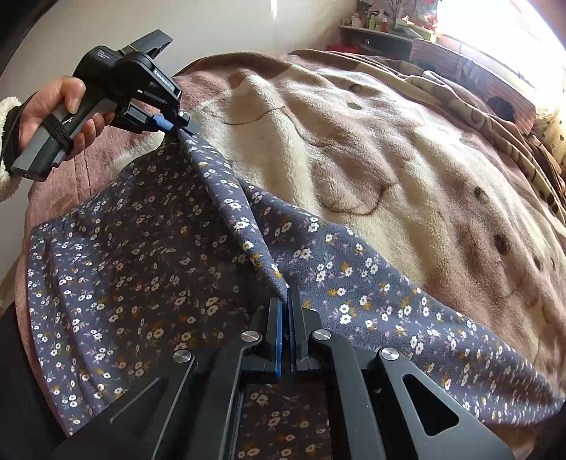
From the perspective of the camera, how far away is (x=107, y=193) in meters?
0.195

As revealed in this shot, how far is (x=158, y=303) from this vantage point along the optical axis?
6.03 inches

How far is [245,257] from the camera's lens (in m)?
0.167

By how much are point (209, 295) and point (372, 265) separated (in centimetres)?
11.8

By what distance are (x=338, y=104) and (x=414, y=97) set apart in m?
0.338

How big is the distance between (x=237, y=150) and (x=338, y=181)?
0.138 meters

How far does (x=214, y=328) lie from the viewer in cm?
13.1

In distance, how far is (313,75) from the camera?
0.402m

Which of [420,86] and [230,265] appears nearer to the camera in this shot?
[230,265]

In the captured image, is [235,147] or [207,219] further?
[235,147]

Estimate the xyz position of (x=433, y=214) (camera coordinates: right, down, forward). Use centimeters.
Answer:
(17.2, -2.5, 20.2)

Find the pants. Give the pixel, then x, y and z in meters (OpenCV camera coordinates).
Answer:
(141, 247), at (-0.143, 0.011, 0.189)

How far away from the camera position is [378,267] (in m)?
0.148

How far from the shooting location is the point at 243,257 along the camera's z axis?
167 mm

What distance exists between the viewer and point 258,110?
1.001 feet

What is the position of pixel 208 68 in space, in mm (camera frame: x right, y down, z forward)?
(-187, -434, 411)

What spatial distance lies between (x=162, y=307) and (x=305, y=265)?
0.389 ft

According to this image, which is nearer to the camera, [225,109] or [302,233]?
[302,233]
